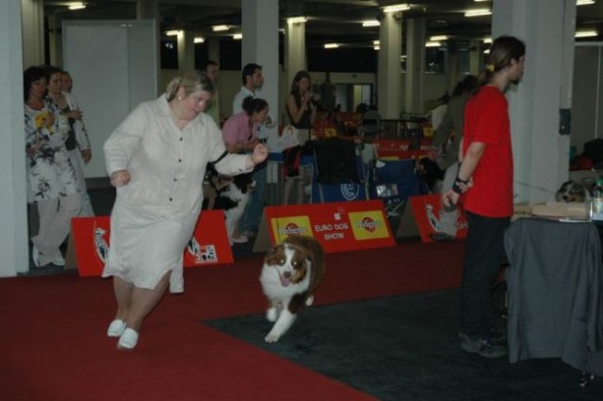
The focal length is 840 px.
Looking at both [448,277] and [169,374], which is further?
[448,277]

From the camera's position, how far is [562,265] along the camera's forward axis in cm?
437

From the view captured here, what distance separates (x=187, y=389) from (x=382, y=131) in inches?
602

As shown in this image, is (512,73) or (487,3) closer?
(512,73)

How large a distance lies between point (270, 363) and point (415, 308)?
1720 millimetres

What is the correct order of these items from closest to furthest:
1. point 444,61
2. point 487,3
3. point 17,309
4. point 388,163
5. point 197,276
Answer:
point 17,309
point 197,276
point 388,163
point 487,3
point 444,61

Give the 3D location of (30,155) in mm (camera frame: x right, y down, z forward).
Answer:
(-2277, -380, 7020)

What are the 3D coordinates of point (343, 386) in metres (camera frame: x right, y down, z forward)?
(0.22, 0.97, 4.34)

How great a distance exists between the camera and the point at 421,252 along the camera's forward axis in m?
8.43

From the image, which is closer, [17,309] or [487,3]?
[17,309]

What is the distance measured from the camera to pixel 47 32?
2745 centimetres

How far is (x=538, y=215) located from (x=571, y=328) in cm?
80

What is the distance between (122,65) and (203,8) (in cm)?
1184

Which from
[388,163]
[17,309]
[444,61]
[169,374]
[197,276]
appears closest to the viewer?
[169,374]

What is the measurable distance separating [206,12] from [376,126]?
1114 cm

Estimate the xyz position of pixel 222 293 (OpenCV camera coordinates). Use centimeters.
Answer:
(-61, 73, 650)

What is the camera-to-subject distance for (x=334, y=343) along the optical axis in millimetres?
5137

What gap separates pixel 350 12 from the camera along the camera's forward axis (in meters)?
24.2

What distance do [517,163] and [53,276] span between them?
4.77m

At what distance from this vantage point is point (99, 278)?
6910 millimetres

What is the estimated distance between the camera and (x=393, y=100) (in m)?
22.7

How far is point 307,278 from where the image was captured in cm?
534

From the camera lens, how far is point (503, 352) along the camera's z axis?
4.88 meters
